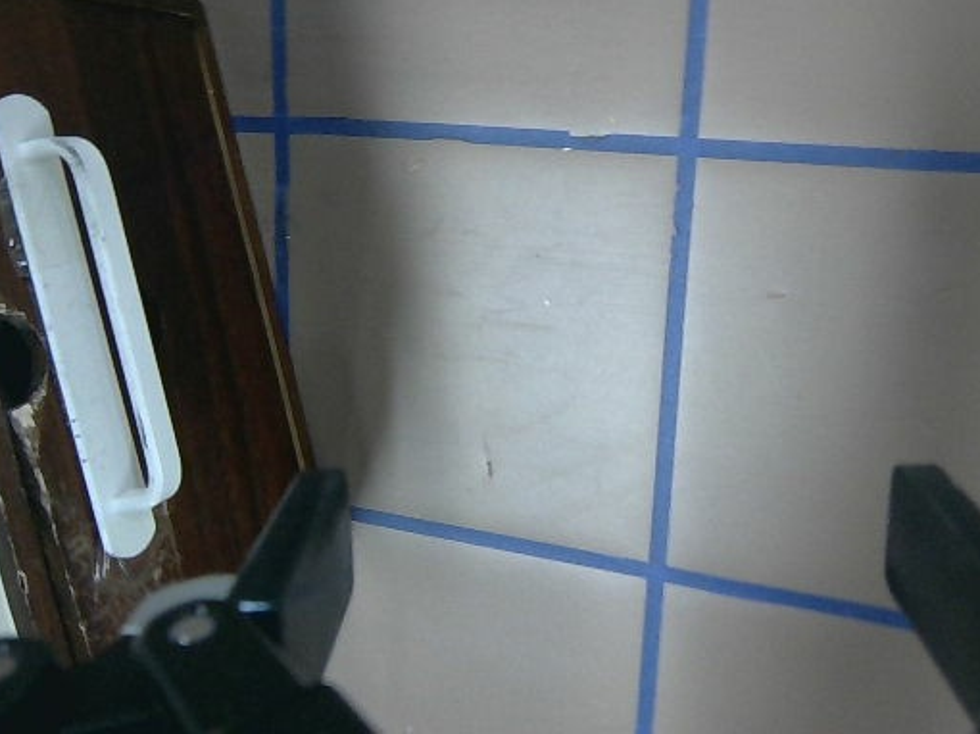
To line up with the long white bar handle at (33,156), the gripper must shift left.
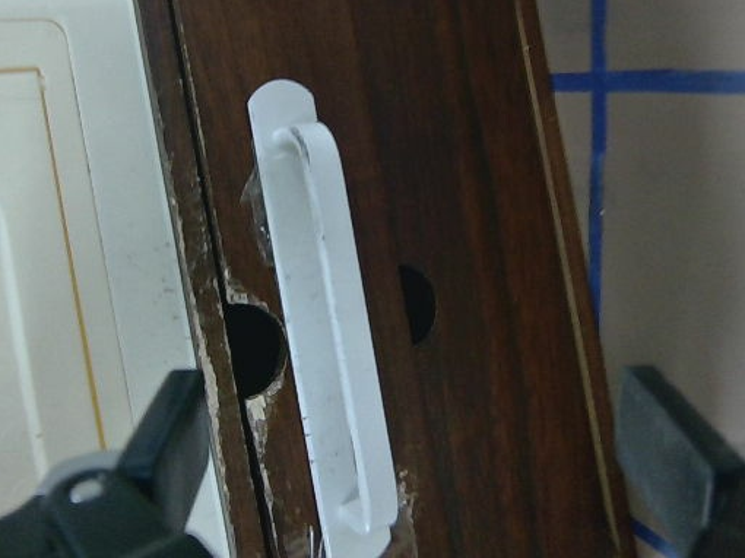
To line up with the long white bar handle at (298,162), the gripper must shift left.
